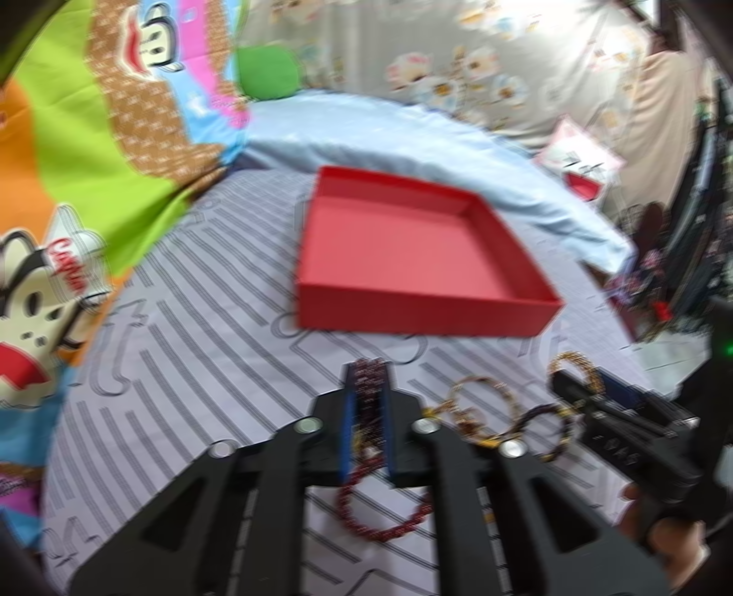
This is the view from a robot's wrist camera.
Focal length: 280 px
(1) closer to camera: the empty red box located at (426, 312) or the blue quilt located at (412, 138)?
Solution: The empty red box
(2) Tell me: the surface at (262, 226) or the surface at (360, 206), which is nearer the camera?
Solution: The surface at (262, 226)
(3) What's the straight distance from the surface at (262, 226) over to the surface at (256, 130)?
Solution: 0.331 metres
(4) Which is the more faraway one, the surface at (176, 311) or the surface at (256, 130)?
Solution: The surface at (256, 130)
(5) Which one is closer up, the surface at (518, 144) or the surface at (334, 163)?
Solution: The surface at (334, 163)
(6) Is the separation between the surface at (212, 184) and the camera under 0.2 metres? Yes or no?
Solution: No
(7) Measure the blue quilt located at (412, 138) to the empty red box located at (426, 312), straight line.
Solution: 0.622 metres
